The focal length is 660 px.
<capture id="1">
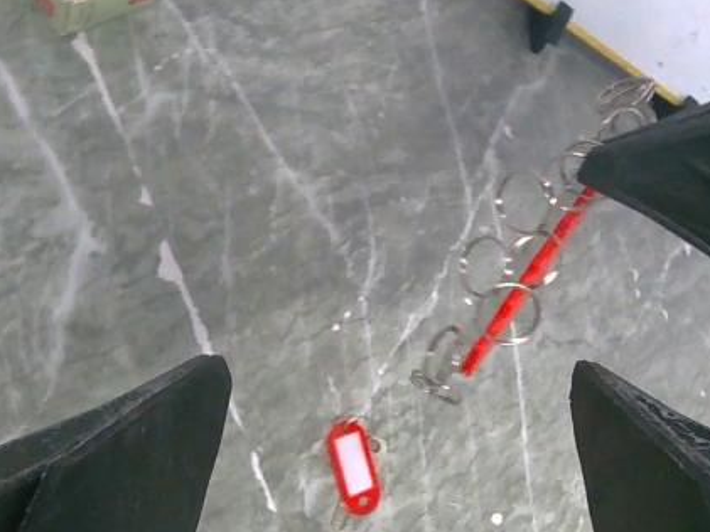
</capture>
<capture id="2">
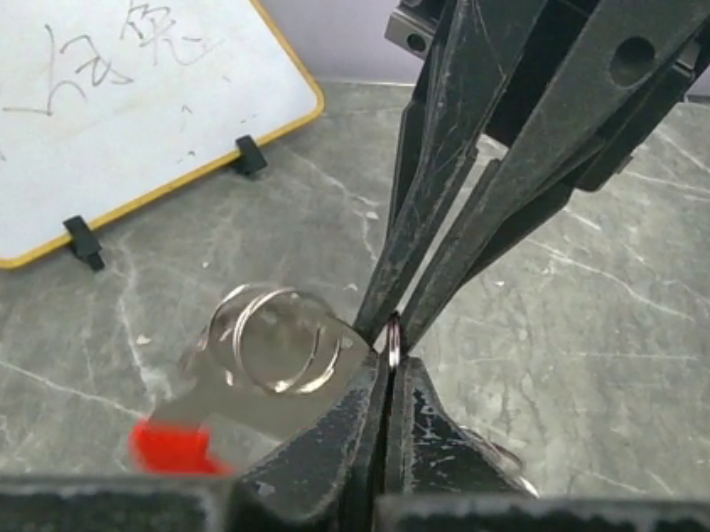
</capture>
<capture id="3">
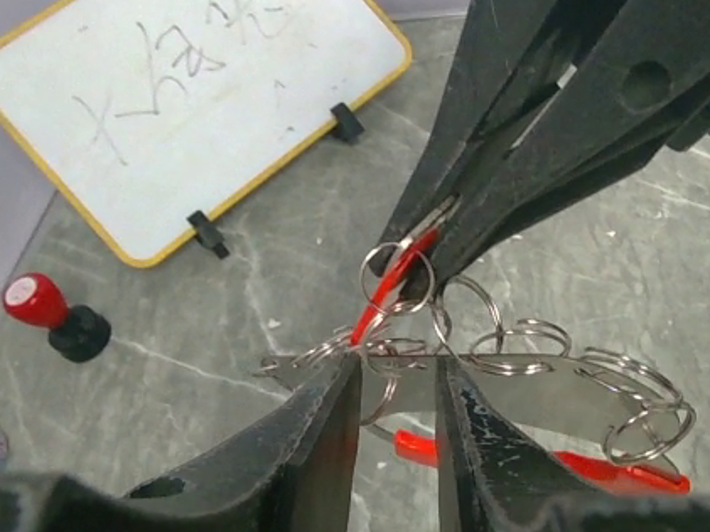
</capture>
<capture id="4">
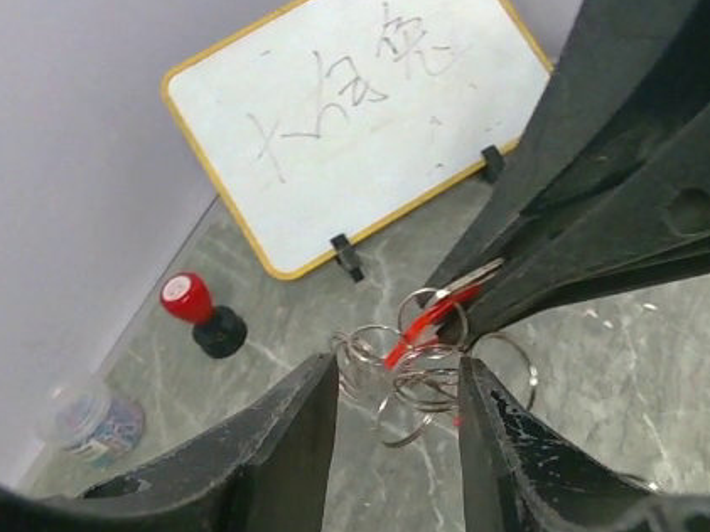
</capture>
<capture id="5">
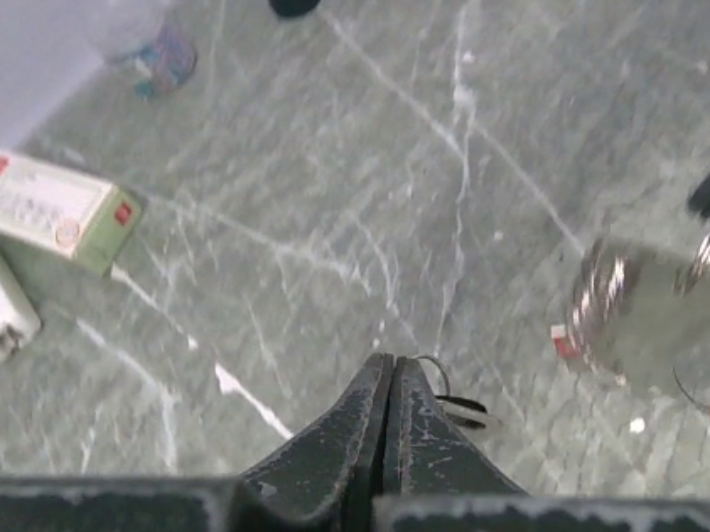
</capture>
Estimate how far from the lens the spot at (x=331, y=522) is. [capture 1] 32.8 cm
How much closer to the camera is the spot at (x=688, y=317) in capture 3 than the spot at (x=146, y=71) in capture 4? 23.5 cm
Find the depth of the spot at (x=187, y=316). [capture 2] 47.8 cm
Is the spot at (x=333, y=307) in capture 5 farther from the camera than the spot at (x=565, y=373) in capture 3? Yes
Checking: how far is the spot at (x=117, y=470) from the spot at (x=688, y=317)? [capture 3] 39.4 cm
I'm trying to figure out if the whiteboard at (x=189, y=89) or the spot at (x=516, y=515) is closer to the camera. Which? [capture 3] The spot at (x=516, y=515)
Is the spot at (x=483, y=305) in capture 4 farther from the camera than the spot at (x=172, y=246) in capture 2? No
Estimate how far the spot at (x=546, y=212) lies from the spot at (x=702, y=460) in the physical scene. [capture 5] 15.8 cm
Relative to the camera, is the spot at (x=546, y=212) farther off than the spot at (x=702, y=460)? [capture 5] Yes
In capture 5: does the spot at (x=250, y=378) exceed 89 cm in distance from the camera No
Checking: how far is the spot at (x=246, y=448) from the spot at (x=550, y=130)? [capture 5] 25.9 cm
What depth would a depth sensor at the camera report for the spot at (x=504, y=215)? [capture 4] 13.6 cm
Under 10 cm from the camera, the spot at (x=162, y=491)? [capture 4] Yes
